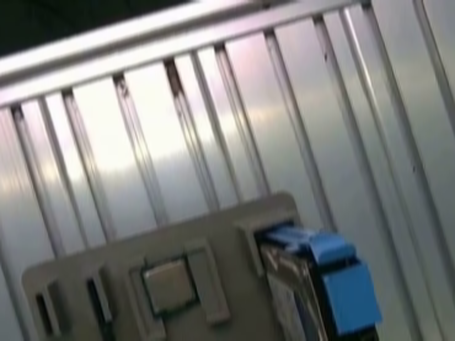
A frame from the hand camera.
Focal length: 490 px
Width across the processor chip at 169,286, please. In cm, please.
3.2 cm
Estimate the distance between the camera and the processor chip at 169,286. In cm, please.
34.8 cm
